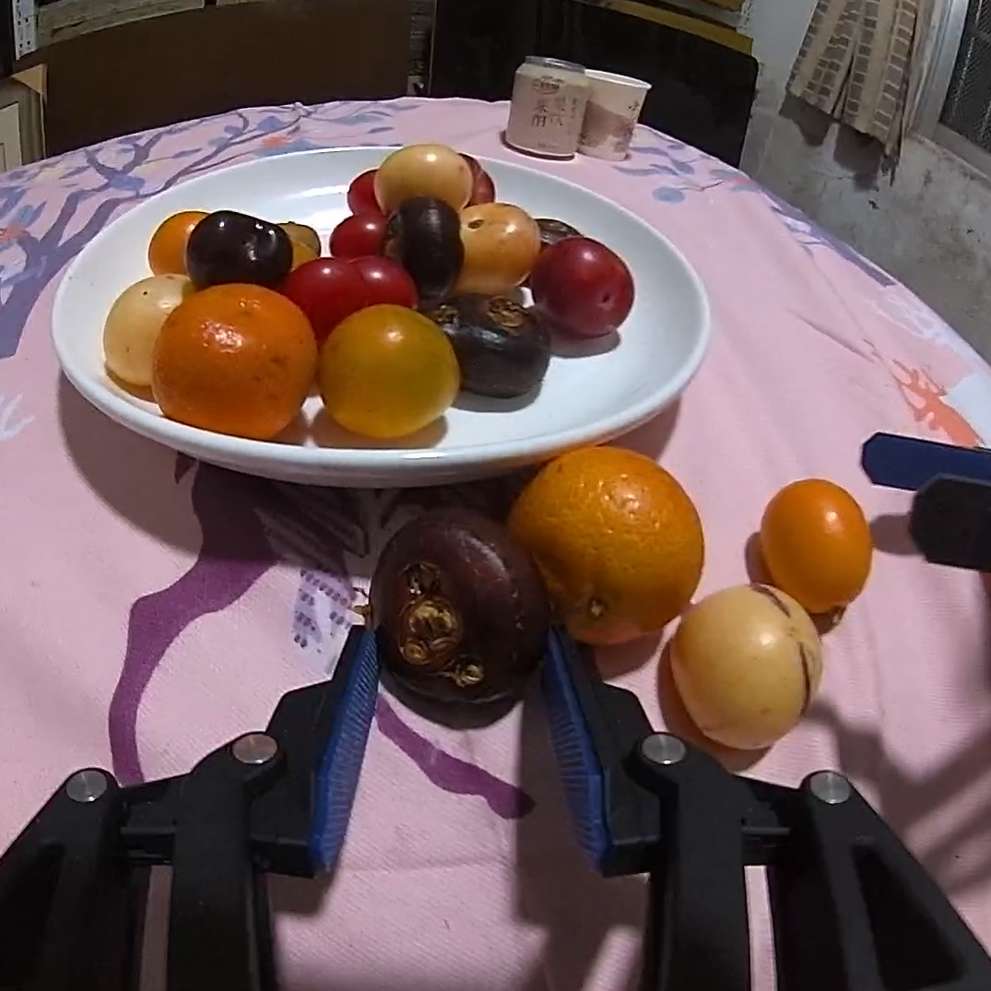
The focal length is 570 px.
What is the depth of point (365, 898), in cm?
9.4
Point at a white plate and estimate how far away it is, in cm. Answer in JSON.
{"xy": [595, 393], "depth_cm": 18.9}
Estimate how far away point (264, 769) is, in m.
0.073
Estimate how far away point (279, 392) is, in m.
0.134
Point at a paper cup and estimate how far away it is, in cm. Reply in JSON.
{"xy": [615, 97], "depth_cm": 39.8}
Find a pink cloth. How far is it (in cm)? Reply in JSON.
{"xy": [47, 596], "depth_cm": 12.4}
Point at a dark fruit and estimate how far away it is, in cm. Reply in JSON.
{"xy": [462, 613], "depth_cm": 10.9}
